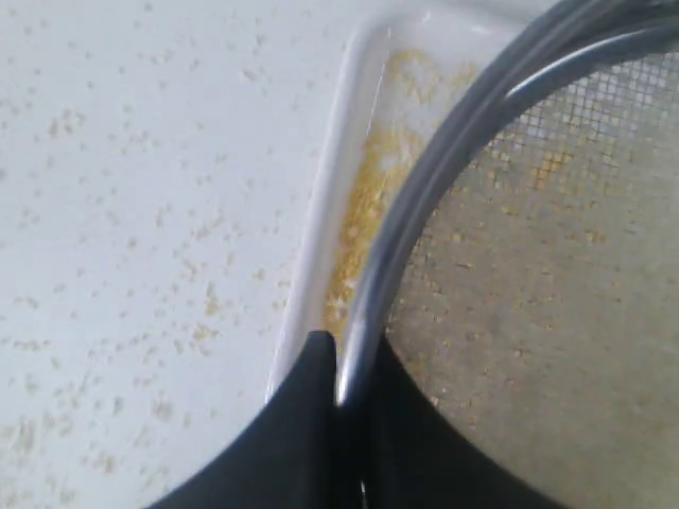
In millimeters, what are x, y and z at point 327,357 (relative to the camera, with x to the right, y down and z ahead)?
(-2, 24, 101)

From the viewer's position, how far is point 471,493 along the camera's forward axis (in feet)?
0.200

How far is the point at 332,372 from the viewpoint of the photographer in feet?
0.314

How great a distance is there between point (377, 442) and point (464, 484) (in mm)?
16

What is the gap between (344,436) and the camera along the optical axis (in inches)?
3.62

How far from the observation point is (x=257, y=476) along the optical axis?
6.5 centimetres

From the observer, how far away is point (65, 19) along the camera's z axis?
0.211 m

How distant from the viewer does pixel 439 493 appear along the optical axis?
61 millimetres

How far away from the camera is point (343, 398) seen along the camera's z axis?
93 mm

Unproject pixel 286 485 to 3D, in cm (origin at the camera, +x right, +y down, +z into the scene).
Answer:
(-0.6, 3.0, 6.3)

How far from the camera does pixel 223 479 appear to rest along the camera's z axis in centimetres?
6.5

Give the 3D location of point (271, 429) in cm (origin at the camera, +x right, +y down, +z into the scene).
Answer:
(-1.0, 2.9, 7.7)

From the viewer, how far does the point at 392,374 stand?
0.094 metres
